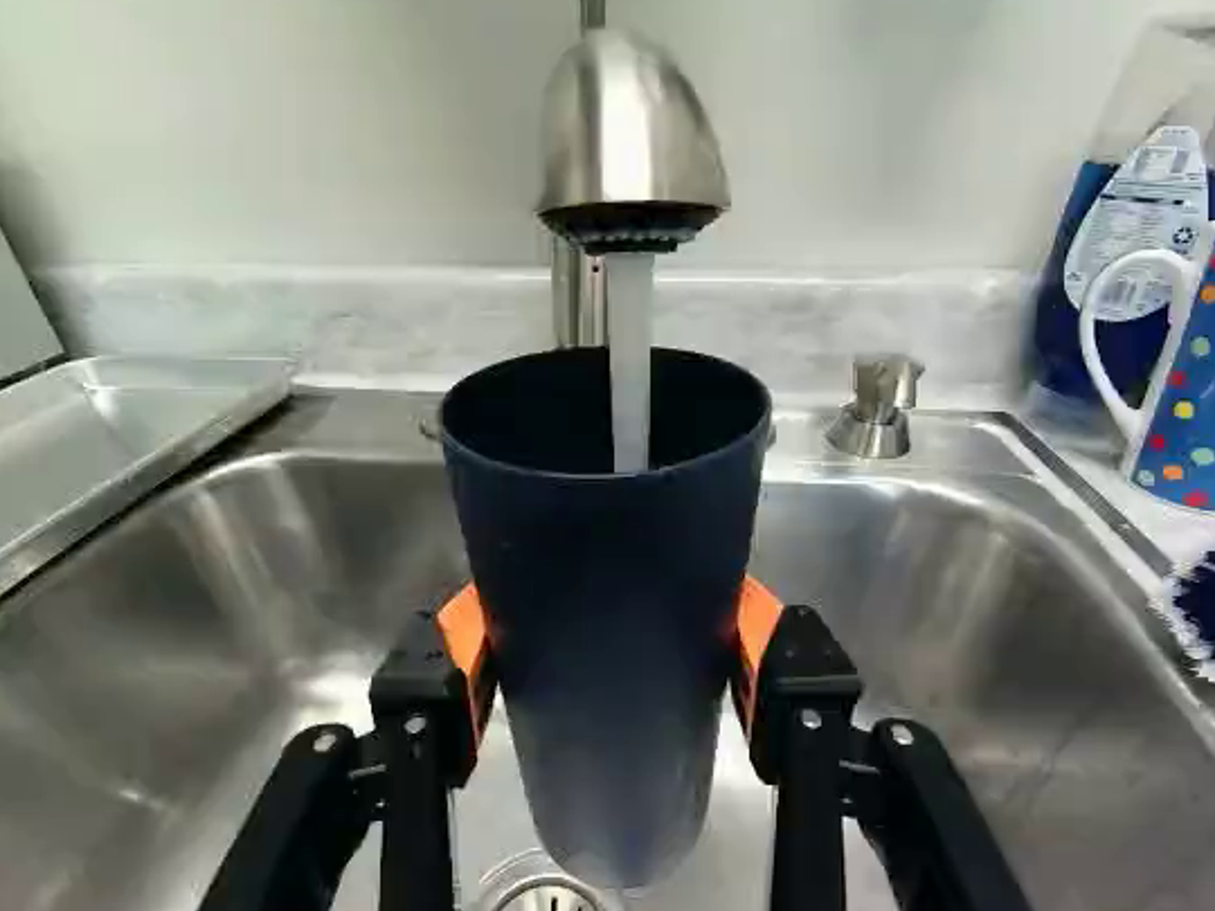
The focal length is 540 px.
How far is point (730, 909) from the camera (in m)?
0.332
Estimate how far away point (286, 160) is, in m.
0.422
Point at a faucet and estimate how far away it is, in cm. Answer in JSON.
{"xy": [635, 178], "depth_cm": 12.4}
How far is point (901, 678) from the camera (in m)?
0.377
